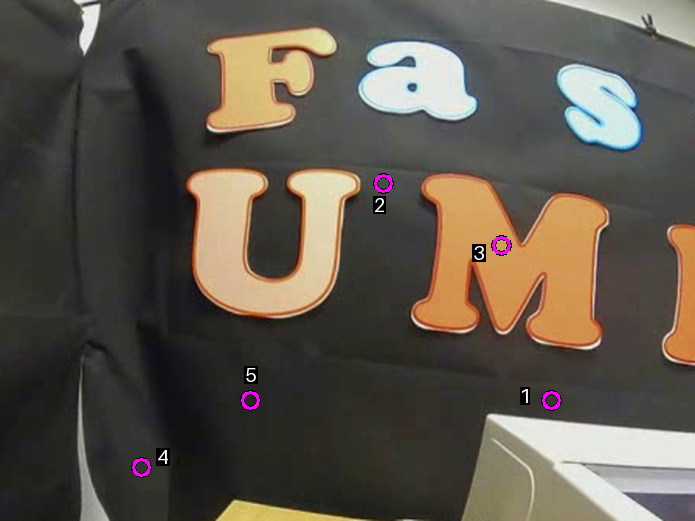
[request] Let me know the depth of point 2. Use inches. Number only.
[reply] 37.0
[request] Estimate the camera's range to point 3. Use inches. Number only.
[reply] 35.3
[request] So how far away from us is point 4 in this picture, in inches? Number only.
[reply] 36.0
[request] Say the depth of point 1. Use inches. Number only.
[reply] 33.0
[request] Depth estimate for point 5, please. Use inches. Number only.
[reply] 35.1
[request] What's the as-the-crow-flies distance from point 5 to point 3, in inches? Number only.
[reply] 22.8
